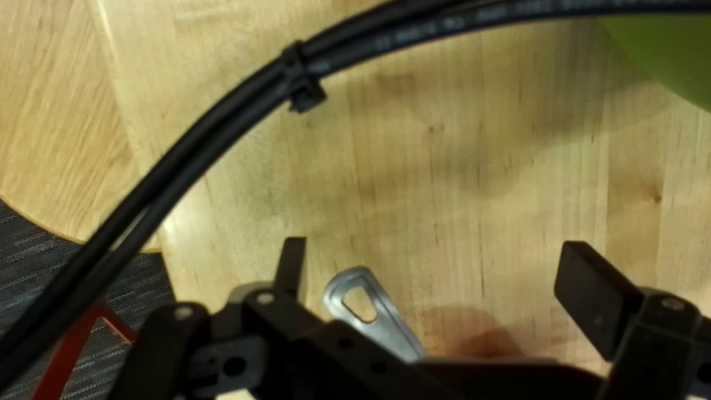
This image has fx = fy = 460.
Depth reading at the metal handle at column 388, row 331?
A: 6.6 inches B: 31.1 inches C: 11.1 inches D: 18.6 inches
=> A
Compared with the green bowl at column 690, row 64, is the table at column 437, row 190 farther from the camera?
A: No B: Yes
=> B
Checking: how far is the surface at column 650, row 172 from my camera right now?
A: 7.9 inches B: 23.3 inches C: 13.6 inches
=> A
What depth does the camera see the surface at column 365, row 165 at?
A: 15.1 inches B: 7.2 inches
=> B
